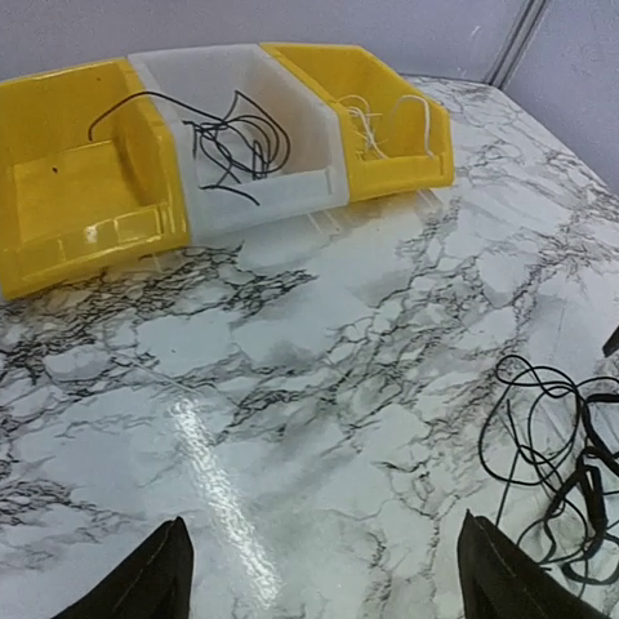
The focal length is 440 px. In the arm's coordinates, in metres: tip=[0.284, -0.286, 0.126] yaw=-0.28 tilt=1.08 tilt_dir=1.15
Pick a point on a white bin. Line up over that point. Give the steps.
White bin: pixel (203, 76)
Where the gripper would land: (266, 568)
Offset right in the picture ≈ -0.091 m
Offset up in the picture ≈ 0.357 m
Picture right, in the arm's axes = (cos(yaw), sin(yaw)) = (cos(-0.28), sin(-0.28)) = (0.961, -0.276)
Picture up, in the arm's axes = (-sin(yaw), cos(yaw)) = (0.276, 0.961)
Move = offset right × picture right + offset up × picture up = -0.091 × (0.961, -0.276) + 0.357 × (0.276, 0.961) = (0.011, 0.368) m
New position = tip + move = (0.284, -0.286) + (0.011, 0.368) = (0.295, 0.082) m
Length of the move = √(0.011² + 0.368²) = 0.368 m
Lined up before moving (within 0.02 m)? 0.368 ≥ 0.02, so no
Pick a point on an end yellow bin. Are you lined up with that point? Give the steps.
End yellow bin: pixel (71, 205)
Where the gripper would land: (266, 568)
Offset right in the picture ≈ -0.164 m
Offset up in the picture ≈ 0.223 m
Picture right, in the arm's axes = (cos(yaw), sin(yaw)) = (cos(-0.28), sin(-0.28)) = (0.961, -0.276)
Picture up, in the arm's axes = (-sin(yaw), cos(yaw)) = (0.276, 0.961)
Move = offset right × picture right + offset up × picture up = -0.164 × (0.961, -0.276) + 0.223 × (0.276, 0.961) = (-0.096, 0.260) m
New position = tip + move = (0.284, -0.286) + (-0.096, 0.260) = (0.188, -0.026) m
Length of the move = √((-0.096)² + 0.260²) = 0.277 m
Lined up (within 0.02 m)? 0.277 ≥ 0.02, so no
